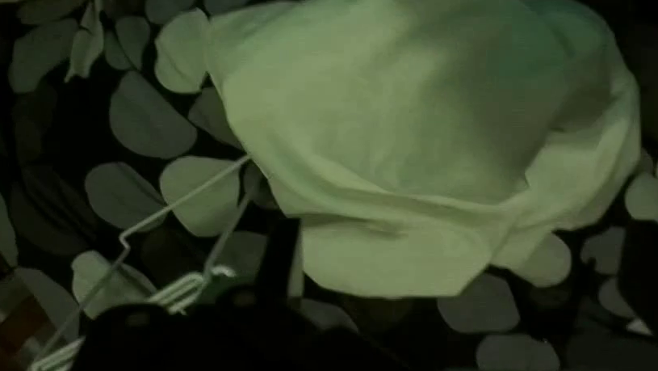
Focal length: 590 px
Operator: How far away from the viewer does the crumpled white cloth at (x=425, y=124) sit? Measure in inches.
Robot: It's about 15.9 inches away.
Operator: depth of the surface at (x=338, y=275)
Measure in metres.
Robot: It's roughly 0.513 metres from the lens.
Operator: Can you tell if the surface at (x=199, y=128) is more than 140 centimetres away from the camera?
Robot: No
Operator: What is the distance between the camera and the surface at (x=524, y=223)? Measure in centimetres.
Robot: Its depth is about 45.5 centimetres.
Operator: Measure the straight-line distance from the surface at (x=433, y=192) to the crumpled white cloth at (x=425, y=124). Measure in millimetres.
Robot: They're about 47 millimetres apart.
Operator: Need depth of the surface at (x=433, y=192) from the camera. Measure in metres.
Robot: 0.410 metres or so.
